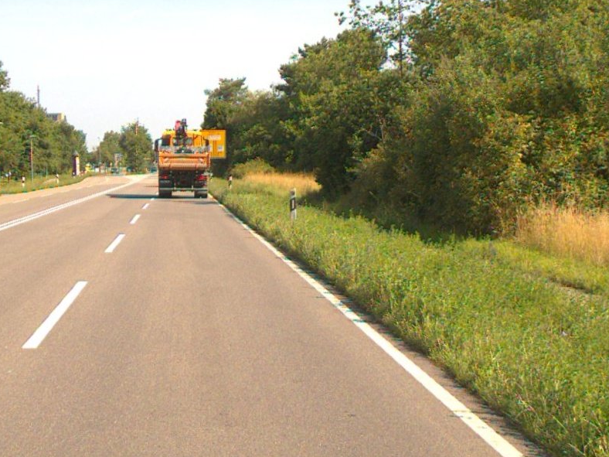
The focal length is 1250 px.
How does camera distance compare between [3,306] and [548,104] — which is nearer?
[3,306]

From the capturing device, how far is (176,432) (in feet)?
24.0

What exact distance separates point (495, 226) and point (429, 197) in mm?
8180

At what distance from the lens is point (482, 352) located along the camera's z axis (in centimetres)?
928

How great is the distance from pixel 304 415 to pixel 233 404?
0.55 metres

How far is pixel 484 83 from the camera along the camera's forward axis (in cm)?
2858

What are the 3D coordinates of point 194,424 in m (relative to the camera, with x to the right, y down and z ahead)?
(-0.67, 1.12, 7.53)

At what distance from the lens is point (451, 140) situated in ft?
94.5

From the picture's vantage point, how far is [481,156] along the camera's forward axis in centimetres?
2648

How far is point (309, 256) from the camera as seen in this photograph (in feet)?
64.4

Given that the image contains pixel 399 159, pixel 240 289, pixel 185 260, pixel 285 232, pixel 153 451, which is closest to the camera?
pixel 153 451

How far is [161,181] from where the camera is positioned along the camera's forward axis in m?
60.8

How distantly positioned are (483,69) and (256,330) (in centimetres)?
2208

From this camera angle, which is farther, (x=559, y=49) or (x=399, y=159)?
(x=399, y=159)

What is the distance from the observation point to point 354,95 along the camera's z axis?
165ft

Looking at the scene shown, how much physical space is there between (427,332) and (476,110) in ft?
60.3

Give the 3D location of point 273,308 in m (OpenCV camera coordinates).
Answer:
(-0.34, 0.84, 13.85)

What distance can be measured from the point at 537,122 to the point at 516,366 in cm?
1875

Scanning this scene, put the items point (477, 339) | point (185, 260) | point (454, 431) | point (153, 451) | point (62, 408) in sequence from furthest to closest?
point (185, 260)
point (477, 339)
point (62, 408)
point (454, 431)
point (153, 451)

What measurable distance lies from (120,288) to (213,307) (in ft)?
7.78

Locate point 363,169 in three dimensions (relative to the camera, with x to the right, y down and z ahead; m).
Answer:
(2.15, -2.06, 46.19)

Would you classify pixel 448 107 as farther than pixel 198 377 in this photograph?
Yes

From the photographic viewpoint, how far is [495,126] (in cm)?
2700
